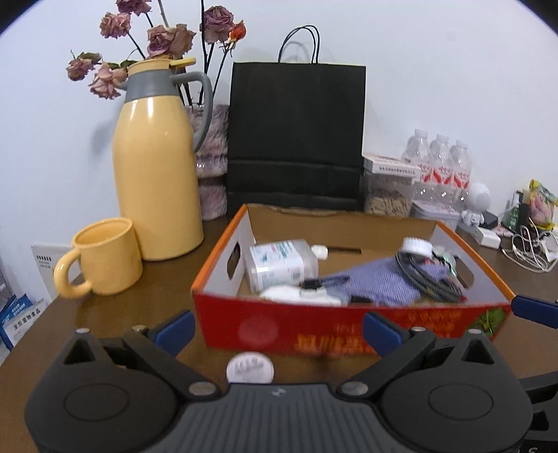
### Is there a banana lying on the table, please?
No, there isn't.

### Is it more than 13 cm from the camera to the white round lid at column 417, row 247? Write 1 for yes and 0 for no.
1

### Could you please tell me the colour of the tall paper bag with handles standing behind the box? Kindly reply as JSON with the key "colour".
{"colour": "black"}

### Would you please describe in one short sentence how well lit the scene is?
The scene is brightly and fairly evenly lit.

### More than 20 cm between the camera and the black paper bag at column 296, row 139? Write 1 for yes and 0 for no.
1

